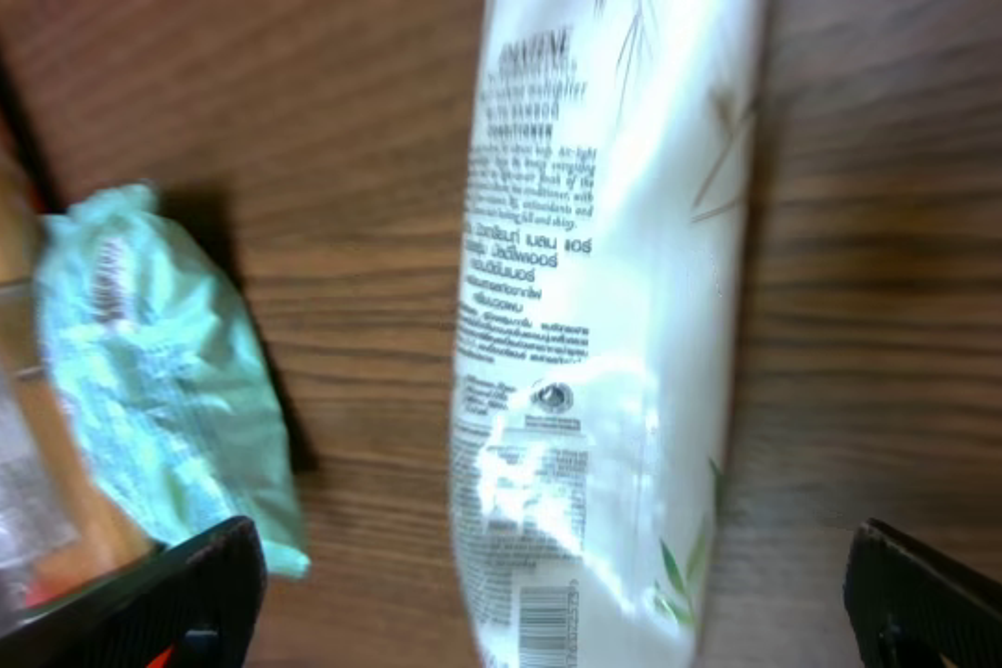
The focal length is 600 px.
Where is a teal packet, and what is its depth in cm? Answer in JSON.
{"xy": [151, 346], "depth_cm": 18.0}
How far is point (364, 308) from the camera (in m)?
0.179
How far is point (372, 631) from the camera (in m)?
0.221
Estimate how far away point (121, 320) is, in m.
0.178
